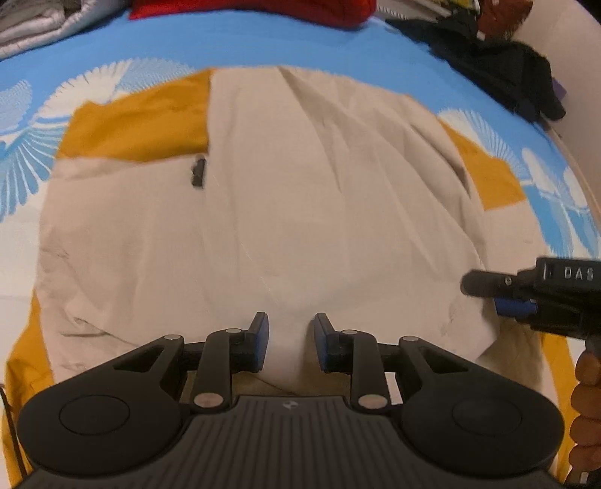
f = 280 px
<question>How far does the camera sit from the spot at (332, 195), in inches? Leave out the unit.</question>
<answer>7.9</answer>
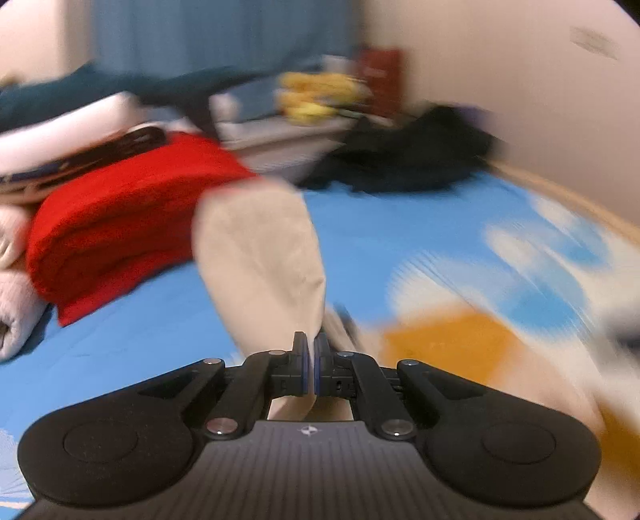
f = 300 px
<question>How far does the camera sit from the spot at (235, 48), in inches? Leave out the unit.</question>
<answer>53.2</answer>
